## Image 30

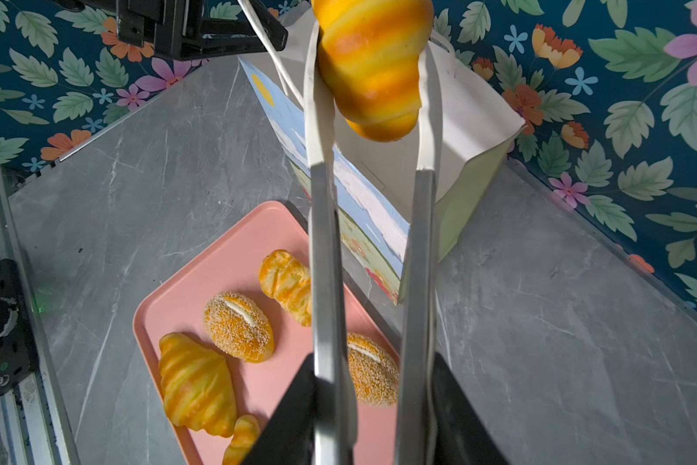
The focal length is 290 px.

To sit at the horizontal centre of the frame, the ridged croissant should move right.
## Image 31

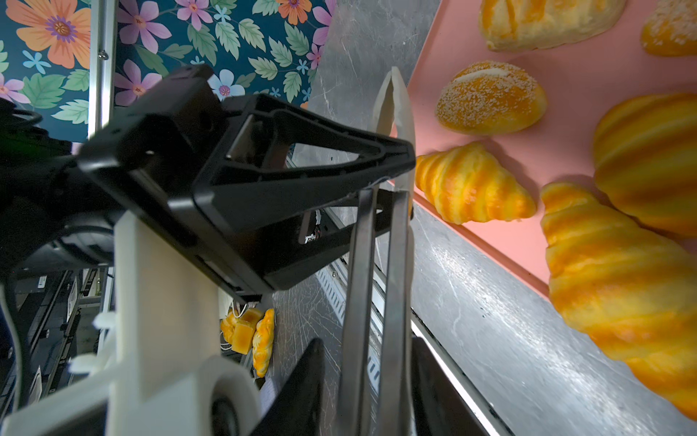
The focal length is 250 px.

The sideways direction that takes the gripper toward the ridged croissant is right.
